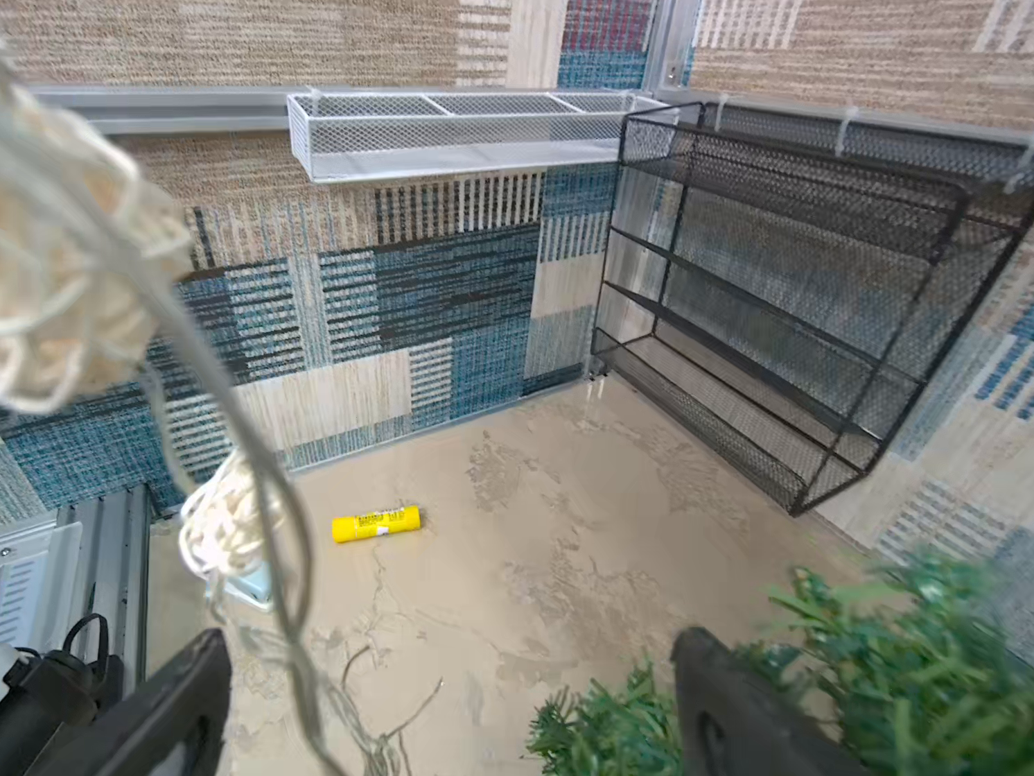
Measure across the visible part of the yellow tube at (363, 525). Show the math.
Real size ~ 10.0 cm
Edges: (332, 531), (420, 516)
Size in pixels = sqrt((420 - 332)**2 + (531 - 516)**2) = 89 px
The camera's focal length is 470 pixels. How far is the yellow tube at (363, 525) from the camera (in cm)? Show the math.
Distance = focal length * real size / size in pixels = 470 * 10.0 / 89 = 52.8 cm
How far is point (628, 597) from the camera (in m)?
0.487
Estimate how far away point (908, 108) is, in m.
0.432
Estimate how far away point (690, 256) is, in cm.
67.0
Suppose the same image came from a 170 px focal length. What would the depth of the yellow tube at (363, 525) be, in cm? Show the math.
Distance = focal length * real size / size in pixels = 170 * 10.0 / 89 = 19.1 cm
